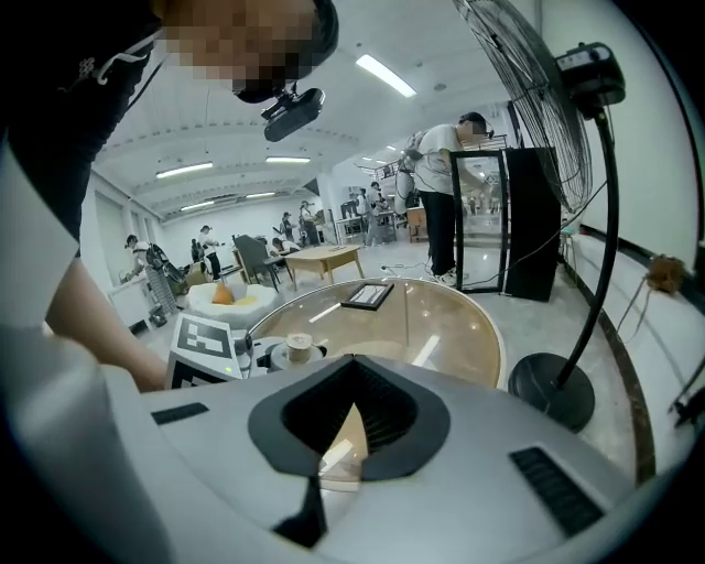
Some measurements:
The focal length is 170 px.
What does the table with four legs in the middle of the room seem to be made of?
It seems to be made of light-coloured wood.
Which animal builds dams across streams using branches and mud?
The beaver.
Is distance camera to the point seen at (296, 348) smaller than 0.1 meters?
no
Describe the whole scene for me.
This is a wide, fisheye view of a bright white room with long ceiling lights, where several people are standing or working. A round table with a dark-edged frame on it is just ahead, with a wooden table and a chair further back. A large standing fan is on the right, near a person leaning over a tall black-framed glass panel.
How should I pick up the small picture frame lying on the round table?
Gently, by its edges.
